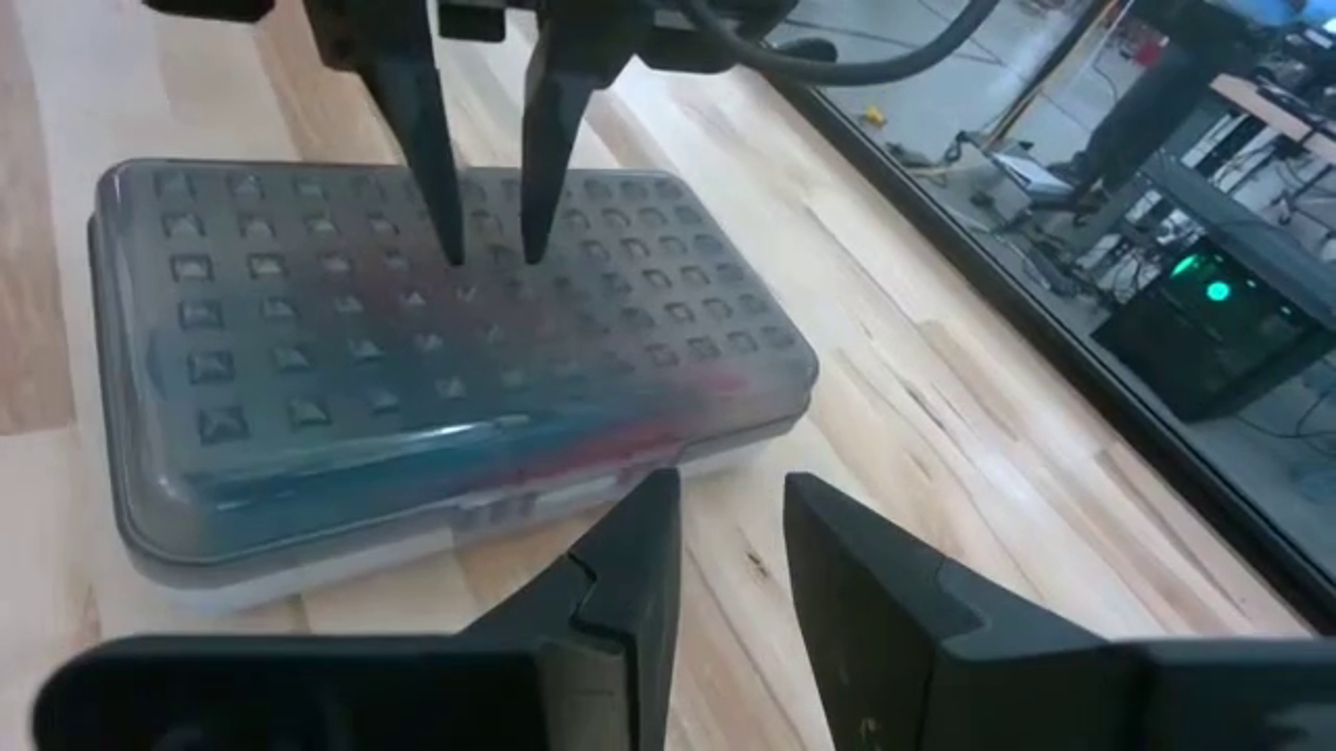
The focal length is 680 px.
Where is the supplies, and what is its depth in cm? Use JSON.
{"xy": [525, 447], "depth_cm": 18.1}
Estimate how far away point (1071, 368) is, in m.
0.440
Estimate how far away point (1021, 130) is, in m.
3.436
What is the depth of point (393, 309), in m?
0.188
